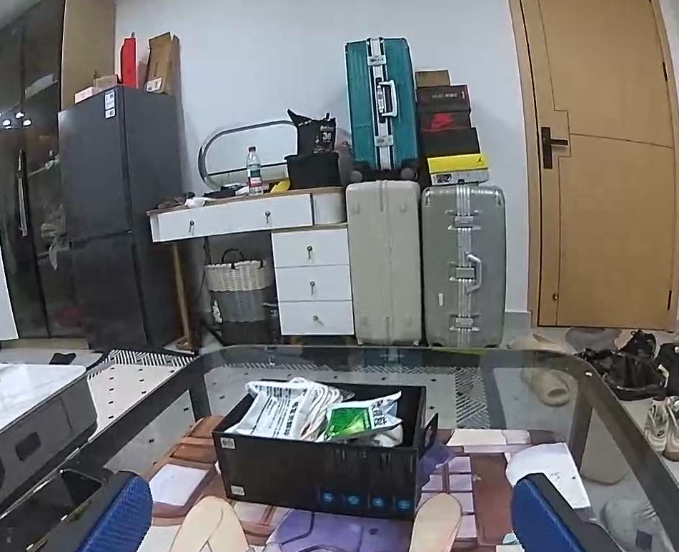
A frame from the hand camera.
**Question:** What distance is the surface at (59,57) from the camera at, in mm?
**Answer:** I'd say 2027 mm.

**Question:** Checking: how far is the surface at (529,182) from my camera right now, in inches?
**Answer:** It's about 80.9 in away.

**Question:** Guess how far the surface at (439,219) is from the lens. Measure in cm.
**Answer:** 171.9 cm or so.

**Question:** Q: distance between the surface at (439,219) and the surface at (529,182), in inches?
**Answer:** Somewhere around 27.9 in.

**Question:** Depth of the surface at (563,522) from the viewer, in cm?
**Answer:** That's 7.4 cm.

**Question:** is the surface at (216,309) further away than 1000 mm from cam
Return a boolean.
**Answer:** true

